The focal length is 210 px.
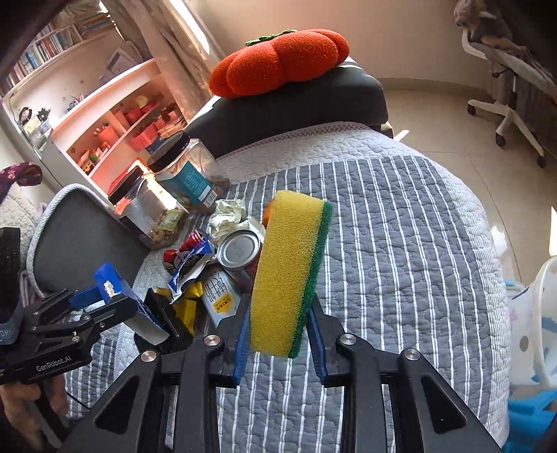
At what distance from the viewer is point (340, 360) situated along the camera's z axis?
0.071 m

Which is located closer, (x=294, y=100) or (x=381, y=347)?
(x=381, y=347)

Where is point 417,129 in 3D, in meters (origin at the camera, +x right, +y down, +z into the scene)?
(0.645, -0.539, 0.743)

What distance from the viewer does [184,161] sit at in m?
0.322

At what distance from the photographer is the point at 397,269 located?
0.237 metres

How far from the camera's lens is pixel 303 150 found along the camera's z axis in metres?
0.407

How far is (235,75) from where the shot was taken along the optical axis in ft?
1.117

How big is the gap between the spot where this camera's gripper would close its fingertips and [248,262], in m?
0.097

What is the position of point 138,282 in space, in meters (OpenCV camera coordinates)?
(-0.301, 0.080, 0.379)

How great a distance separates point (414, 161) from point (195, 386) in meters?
0.407

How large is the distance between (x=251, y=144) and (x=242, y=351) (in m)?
0.515

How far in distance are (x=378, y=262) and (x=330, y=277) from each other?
0.065 metres

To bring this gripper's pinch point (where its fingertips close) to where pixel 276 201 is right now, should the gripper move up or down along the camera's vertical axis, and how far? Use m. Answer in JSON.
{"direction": "up", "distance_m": 0.059}

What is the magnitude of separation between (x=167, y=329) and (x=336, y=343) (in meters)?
0.234

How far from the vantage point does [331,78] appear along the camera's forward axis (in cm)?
37.0

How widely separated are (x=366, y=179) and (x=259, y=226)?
0.614ft

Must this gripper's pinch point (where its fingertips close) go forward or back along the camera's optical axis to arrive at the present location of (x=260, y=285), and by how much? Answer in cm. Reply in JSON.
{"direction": "back", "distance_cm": 2.4}

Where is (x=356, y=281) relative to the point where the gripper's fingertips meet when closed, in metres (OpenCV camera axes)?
(0.093, 0.008, 0.120)

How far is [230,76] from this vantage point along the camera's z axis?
34.6cm

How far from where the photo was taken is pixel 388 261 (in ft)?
0.814

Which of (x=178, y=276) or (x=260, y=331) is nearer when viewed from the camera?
(x=260, y=331)

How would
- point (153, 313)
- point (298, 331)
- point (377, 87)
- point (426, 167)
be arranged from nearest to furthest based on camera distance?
point (298, 331) → point (153, 313) → point (426, 167) → point (377, 87)

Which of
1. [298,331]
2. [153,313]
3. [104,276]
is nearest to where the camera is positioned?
[298,331]

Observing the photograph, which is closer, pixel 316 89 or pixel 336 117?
pixel 316 89

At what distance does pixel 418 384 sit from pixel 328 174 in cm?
34.3

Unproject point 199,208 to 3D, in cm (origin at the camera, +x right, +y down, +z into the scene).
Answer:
(-15.5, -7.1, 39.4)

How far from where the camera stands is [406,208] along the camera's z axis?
0.892 ft
